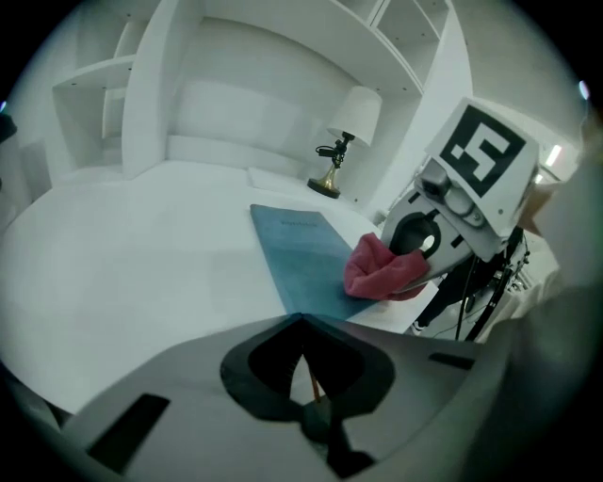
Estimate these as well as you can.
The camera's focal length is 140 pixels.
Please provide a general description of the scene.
A wide-angle view shows a white desk with shelving, on which a blue rectangular item lies flat near a lamp. A gripper bearing a black and white square marker is at the right beside a crumpled reddish-pink cloth. Another gripper with dark jaws occupies the bottom of the view.

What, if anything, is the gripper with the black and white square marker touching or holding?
It is touching or holding a piece of crumpled reddish-pink cloth.

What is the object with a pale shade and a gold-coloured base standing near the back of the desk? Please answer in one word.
Lamp

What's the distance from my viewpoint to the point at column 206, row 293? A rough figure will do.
101 millimeters

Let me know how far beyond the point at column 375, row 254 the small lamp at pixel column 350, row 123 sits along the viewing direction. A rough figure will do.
196 millimeters

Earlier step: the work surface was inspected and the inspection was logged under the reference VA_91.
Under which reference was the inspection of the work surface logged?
Reference VA_91

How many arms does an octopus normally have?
Eight arms

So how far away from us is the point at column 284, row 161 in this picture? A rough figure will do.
513 millimeters

